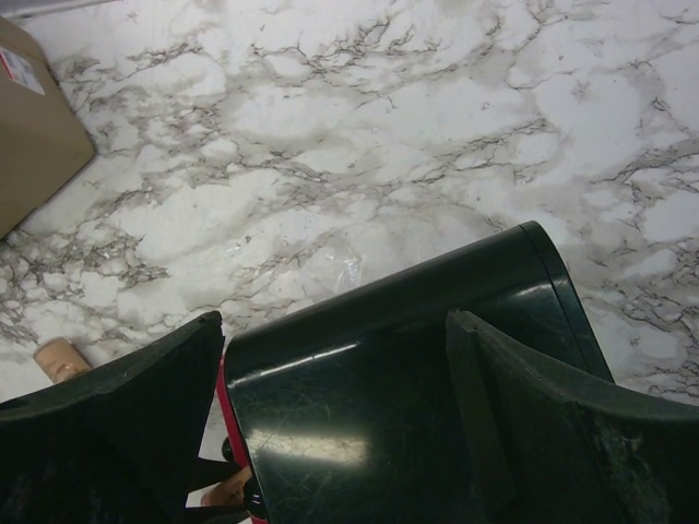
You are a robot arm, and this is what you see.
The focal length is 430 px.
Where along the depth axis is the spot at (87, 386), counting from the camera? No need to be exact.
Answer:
It's roughly 3 inches from the lens.
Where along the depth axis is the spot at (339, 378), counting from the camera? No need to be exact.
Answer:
It's roughly 9 inches from the lens.
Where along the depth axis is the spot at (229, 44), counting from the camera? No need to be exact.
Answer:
It's roughly 18 inches from the lens.
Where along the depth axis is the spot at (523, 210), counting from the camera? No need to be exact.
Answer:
It's roughly 15 inches from the lens.
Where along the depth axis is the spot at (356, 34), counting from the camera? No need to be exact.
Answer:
It's roughly 17 inches from the lens.
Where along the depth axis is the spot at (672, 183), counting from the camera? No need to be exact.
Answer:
It's roughly 14 inches from the lens.
